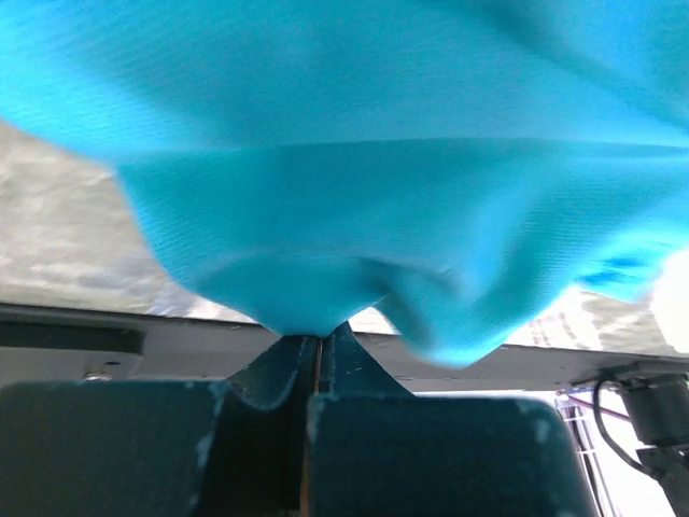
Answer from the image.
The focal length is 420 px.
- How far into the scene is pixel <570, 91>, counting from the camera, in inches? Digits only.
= 3.0
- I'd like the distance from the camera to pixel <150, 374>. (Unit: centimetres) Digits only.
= 22.7
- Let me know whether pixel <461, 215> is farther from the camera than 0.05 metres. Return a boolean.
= True
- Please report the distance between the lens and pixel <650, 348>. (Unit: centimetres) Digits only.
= 34.3
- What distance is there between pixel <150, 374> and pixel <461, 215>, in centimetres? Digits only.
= 19.6
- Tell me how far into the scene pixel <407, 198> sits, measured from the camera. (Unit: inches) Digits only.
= 3.8
